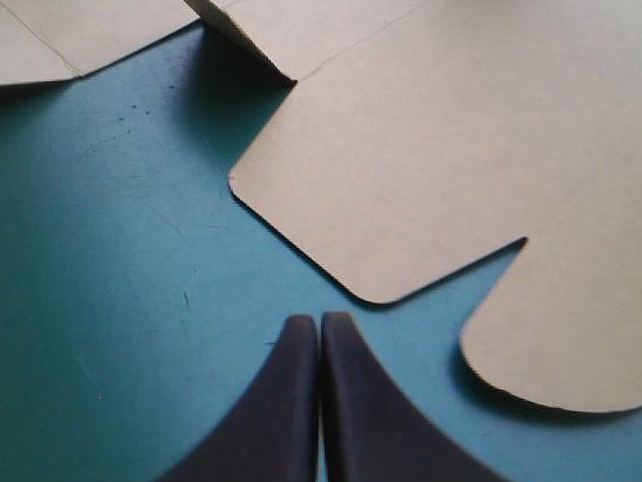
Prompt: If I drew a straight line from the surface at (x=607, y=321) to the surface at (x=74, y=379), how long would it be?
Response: 26.5 cm.

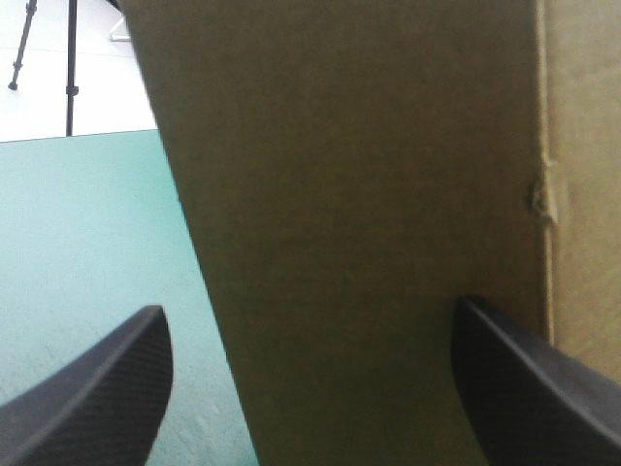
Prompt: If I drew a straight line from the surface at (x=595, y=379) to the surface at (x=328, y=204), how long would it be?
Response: 6.5 cm.

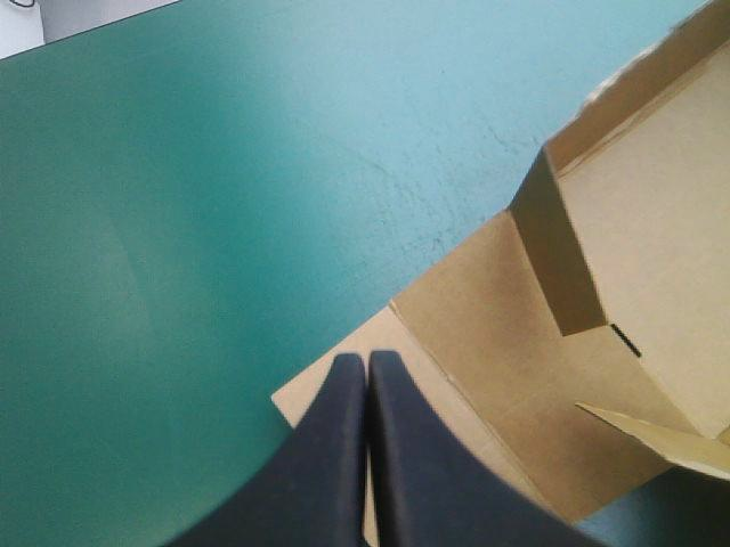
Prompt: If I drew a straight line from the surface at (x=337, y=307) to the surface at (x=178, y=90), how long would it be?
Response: 25.9 cm.

